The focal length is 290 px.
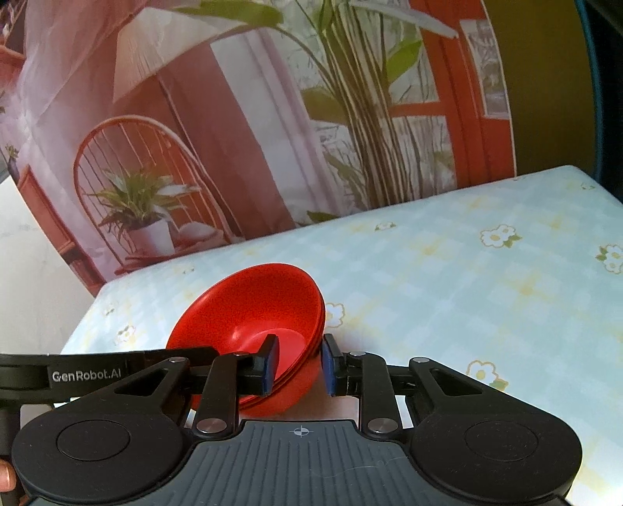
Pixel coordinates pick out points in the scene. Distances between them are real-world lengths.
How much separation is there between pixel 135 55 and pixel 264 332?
49.6 centimetres

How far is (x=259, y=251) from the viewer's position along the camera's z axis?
41.8cm

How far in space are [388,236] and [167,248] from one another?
493mm

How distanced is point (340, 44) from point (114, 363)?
0.430m

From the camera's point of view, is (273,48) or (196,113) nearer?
(273,48)

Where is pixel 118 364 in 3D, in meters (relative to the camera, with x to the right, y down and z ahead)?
(-0.131, 0.068, 0.178)

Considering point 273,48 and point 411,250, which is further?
point 273,48

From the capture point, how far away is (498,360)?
164 millimetres

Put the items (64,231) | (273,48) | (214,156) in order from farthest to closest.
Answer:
(64,231), (214,156), (273,48)

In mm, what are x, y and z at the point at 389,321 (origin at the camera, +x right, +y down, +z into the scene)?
(78, 42, 235)

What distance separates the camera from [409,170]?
1.303 ft

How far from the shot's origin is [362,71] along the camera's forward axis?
12.38 inches

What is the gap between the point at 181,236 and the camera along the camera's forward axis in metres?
0.589

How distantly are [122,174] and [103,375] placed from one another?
49.8 cm

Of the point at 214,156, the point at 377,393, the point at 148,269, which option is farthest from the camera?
the point at 148,269

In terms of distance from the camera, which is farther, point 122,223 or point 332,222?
point 122,223

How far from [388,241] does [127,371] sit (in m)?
0.288

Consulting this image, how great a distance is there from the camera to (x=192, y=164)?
0.469m

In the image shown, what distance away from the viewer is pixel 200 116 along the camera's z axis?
0.406m

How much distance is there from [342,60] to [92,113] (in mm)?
487

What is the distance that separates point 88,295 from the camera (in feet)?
3.181

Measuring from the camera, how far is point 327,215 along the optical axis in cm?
49.1

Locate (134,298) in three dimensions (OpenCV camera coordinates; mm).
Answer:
(-296, 49, 469)
